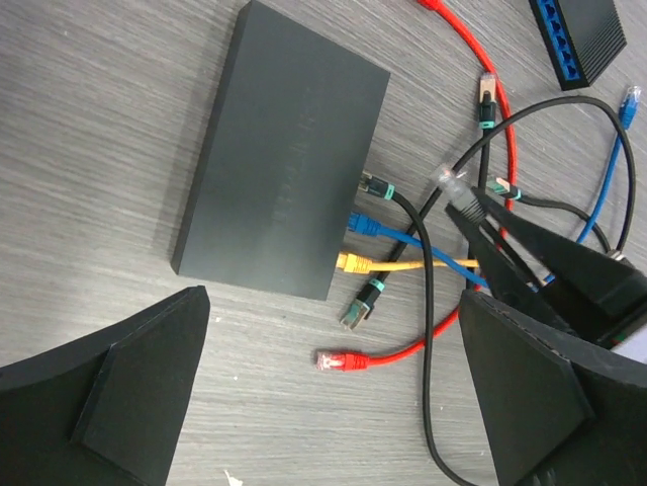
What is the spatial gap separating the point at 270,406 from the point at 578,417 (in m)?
0.276

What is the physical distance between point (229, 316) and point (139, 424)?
0.195 metres

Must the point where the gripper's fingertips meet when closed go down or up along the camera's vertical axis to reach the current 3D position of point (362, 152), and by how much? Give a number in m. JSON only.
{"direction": "up", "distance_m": 0.078}

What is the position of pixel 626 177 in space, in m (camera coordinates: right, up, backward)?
(0.347, 0.075, -0.482)

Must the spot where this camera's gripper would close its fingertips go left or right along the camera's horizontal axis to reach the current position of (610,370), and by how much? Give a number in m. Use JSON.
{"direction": "right", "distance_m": 0.048}

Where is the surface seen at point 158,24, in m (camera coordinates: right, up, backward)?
(-0.091, 0.120, -0.243)

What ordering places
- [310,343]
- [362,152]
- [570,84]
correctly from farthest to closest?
[570,84] > [310,343] > [362,152]

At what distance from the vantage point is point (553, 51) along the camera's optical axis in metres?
0.382

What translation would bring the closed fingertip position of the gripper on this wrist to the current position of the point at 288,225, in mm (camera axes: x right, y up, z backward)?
(-24, 30, -124)

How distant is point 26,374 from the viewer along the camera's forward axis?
0.078 metres

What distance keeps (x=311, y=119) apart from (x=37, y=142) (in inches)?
5.78

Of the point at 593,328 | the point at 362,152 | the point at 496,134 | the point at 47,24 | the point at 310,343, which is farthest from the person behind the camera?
the point at 496,134

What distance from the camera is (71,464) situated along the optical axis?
7.6 cm

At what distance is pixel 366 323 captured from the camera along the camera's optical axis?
0.348 meters

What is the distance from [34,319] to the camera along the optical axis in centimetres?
24.2

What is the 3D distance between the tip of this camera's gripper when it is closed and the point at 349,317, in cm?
18.8

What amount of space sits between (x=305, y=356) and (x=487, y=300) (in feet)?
0.728

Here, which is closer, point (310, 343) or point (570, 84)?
point (310, 343)

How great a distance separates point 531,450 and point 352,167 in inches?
8.56

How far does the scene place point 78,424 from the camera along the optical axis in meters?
0.078

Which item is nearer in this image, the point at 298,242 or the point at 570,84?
the point at 298,242

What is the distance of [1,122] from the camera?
22.0 cm

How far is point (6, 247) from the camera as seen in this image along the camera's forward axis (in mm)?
231

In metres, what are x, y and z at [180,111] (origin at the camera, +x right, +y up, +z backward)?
(-0.083, 0.076, -0.257)

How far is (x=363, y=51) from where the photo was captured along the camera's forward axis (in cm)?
30.3

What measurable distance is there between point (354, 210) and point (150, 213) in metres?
0.140

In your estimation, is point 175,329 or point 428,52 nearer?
point 175,329
